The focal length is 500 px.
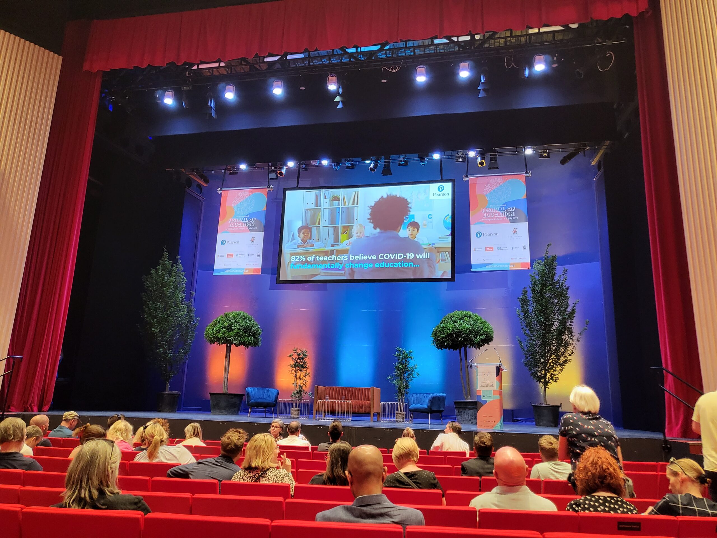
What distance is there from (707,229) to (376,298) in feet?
24.3

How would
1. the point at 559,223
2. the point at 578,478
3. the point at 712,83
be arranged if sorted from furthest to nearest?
the point at 559,223
the point at 712,83
the point at 578,478

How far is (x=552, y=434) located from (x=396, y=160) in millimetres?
7406

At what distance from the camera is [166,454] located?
365 cm

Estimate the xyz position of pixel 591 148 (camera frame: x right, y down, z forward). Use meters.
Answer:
(4.89, -2.52, 10.40)

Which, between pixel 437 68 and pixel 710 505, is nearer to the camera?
pixel 710 505

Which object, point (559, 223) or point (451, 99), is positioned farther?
point (559, 223)

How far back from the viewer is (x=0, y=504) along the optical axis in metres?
1.77

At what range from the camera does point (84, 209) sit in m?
10.3

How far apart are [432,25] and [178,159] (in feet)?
21.5

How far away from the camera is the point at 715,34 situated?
6172 millimetres

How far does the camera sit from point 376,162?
38.9 feet

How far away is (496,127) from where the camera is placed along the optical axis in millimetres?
9547

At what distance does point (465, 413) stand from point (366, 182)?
6555mm

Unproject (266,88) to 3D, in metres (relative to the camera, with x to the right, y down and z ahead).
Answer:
(-1.90, -3.73, 10.23)

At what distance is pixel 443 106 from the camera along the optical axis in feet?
31.3

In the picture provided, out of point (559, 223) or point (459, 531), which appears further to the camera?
point (559, 223)

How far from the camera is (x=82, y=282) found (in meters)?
9.90

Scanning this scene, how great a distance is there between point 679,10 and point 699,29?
50 centimetres

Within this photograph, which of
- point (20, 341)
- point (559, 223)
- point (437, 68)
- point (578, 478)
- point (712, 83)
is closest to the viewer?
point (578, 478)

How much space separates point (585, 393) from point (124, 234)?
1014 cm

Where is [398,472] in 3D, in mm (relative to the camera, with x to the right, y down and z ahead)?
(233, 1188, 2893)

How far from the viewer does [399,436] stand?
713 centimetres
